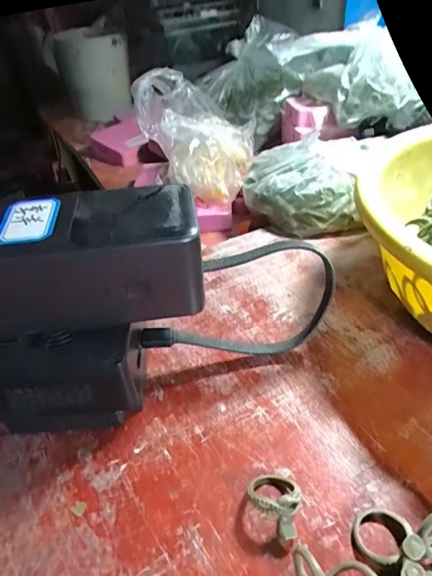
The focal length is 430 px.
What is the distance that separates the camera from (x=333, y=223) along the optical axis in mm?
346

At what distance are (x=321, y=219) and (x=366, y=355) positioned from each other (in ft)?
0.43

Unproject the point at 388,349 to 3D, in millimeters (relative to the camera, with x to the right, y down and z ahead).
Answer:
(104, 37, 259)

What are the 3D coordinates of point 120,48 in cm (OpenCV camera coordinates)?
(-14.8, -37.0, 66.7)

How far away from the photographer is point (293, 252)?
33.6 cm

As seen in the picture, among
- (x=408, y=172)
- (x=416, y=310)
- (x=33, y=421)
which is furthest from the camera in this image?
(x=408, y=172)

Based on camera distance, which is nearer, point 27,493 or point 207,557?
point 207,557

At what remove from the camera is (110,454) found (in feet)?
0.71

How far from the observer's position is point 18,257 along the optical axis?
188 millimetres

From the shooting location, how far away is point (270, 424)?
0.22 meters

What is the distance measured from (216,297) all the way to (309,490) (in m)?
0.14

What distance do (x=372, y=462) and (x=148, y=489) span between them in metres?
0.11

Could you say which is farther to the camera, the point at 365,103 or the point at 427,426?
the point at 365,103

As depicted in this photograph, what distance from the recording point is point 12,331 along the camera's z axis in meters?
0.21

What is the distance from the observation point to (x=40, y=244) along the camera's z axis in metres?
0.18

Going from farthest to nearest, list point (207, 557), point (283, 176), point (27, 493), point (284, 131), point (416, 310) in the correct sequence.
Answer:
point (284, 131) → point (283, 176) → point (416, 310) → point (27, 493) → point (207, 557)

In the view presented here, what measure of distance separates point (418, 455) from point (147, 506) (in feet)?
0.43

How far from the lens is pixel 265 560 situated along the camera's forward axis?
0.18 metres

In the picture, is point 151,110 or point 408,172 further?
point 151,110

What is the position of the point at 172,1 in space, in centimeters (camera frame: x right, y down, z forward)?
(-5.7, -38.1, 57.4)

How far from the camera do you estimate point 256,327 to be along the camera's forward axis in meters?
0.28

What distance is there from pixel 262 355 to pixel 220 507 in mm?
89

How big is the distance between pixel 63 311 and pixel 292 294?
159mm
